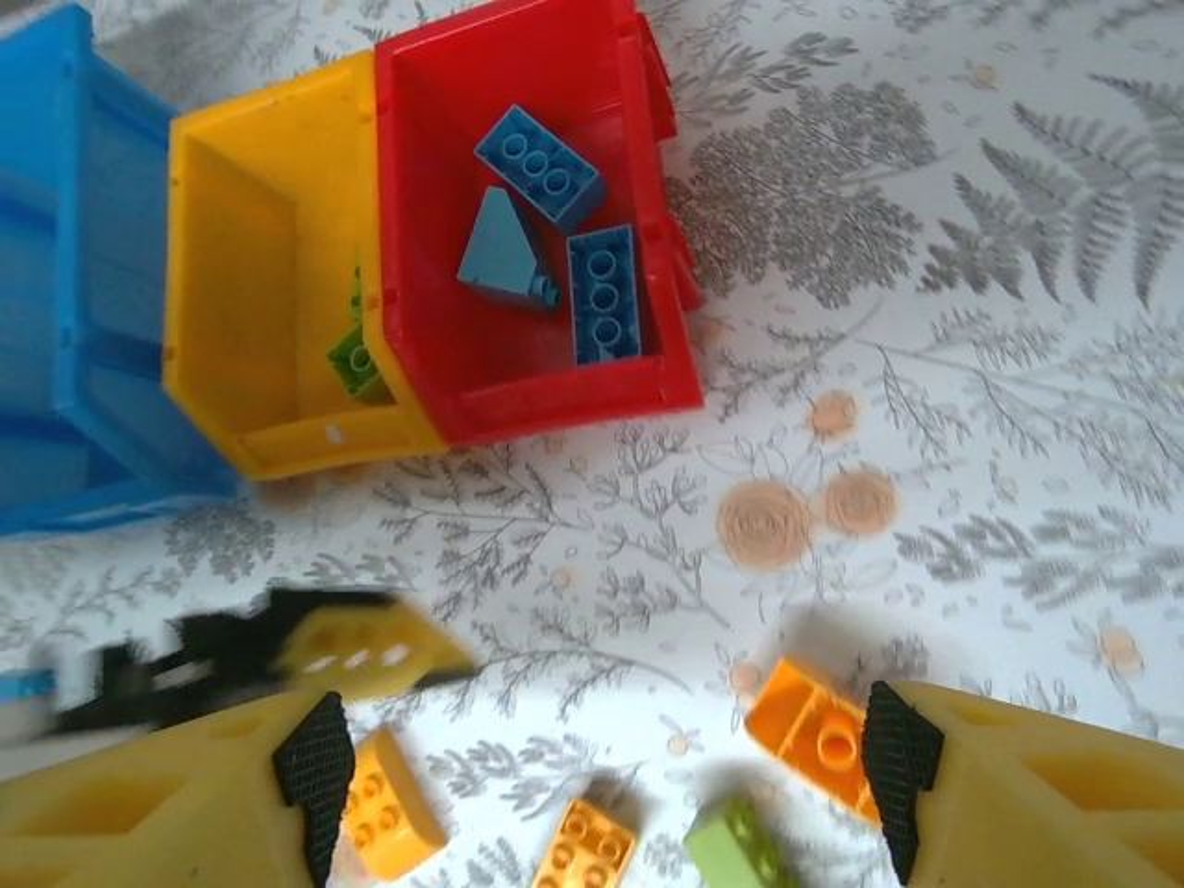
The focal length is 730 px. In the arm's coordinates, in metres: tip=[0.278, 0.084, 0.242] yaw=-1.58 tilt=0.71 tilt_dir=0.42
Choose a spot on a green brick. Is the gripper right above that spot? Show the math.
Green brick: pixel (733, 851)
Going straight down, the gripper lands at: (783, 622)
Gap right in the image ≈ -0.019 m
Gap up in the image ≈ -0.083 m
Image right, in the arm's axes = (cos(yaw), sin(yaw)) = (cos(-1.58), sin(-1.58)) = (-0.009, -1.000)
Image up, in the arm's axes = (-sin(yaw), cos(yaw)) = (1.000, -0.009)
Move = gap right × image right + gap up × image up = -0.019 × (-0.009, -1.000) + (-0.083) × (1.000, -0.009) = (-0.083, 0.020) m
Goal = tip + move = (0.278, 0.084) + (-0.083, 0.020) = (0.195, 0.104) m
Length of the move = √((-0.083)² + 0.020²) = 0.085 m
Lined up (within 0.02 m)? 0.085 ≥ 0.02, so no
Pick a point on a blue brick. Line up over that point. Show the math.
Blue brick: pixel (520, 148)
Going straight down, the gripper lands at: (783, 622)
Gap right in the image ≈ -0.110 m
Gap up in the image ≈ 0.230 m
Image right, in the arm's axes = (cos(yaw), sin(yaw)) = (cos(-1.58), sin(-1.58)) = (-0.009, -1.000)
Image up, in the arm's axes = (-sin(yaw), cos(yaw)) = (1.000, -0.009)
Move = gap right × image right + gap up × image up = -0.110 × (-0.009, -1.000) + 0.230 × (1.000, -0.009) = (0.231, 0.108) m
Goal = tip + move = (0.278, 0.084) + (0.231, 0.108) = (0.509, 0.192) m
Length of the move = √(0.231² + 0.108²) = 0.255 m
Lined up to begin with (within 0.02 m)? 0.255 ≥ 0.02, so no
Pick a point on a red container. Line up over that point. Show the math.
Red container: pixel (491, 369)
Going straight down, the gripper lands at: (783, 622)
Gap right in the image ≈ -0.134 m
Gap up in the image ≈ 0.124 m
Image right, in the arm's axes = (cos(yaw), sin(yaw)) = (cos(-1.58), sin(-1.58)) = (-0.009, -1.000)
Image up, in the arm's axes = (-sin(yaw), cos(yaw)) = (1.000, -0.009)
Move = gap right × image right + gap up × image up = -0.134 × (-0.009, -1.000) + 0.124 × (1.000, -0.009) = (0.125, 0.133) m
Goal = tip + move = (0.278, 0.084) + (0.125, 0.133) = (0.403, 0.217) m
Length of the move = √(0.125² + 0.133²) = 0.183 m
Lined up to begin with (within 0.02 m)? 0.183 ≥ 0.02, so no
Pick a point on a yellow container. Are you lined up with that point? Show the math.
Yellow container: pixel (272, 167)
Going straight down, the gripper lands at: (783, 622)
Gap right in the image ≈ -0.249 m
Gap up in the image ≈ 0.241 m
Image right, in the arm's axes = (cos(yaw), sin(yaw)) = (cos(-1.58), sin(-1.58)) = (-0.009, -1.000)
Image up, in the arm's axes = (-sin(yaw), cos(yaw)) = (1.000, -0.009)
Move = gap right × image right + gap up × image up = -0.249 × (-0.009, -1.000) + 0.241 × (1.000, -0.009) = (0.243, 0.247) m
Goal = tip + move = (0.278, 0.084) + (0.243, 0.247) = (0.521, 0.331) m
Length of the move = √(0.243² + 0.247²) = 0.346 m
Lined up (within 0.02 m)? 0.346 ≥ 0.02, so no
